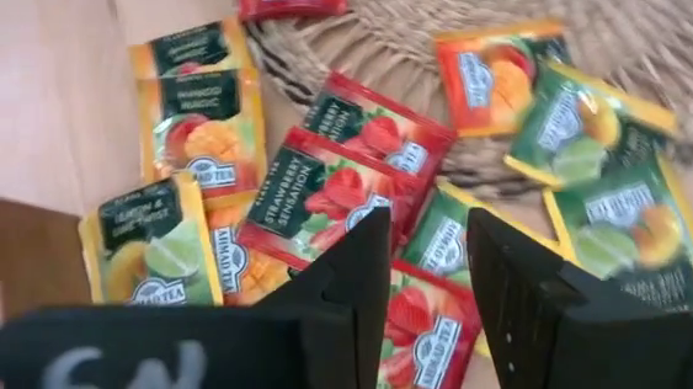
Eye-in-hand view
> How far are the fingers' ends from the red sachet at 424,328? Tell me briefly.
Around 101 mm, I'd say.
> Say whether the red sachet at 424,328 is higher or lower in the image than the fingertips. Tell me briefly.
In the image, the red sachet at 424,328 appears lower than the fingertips.
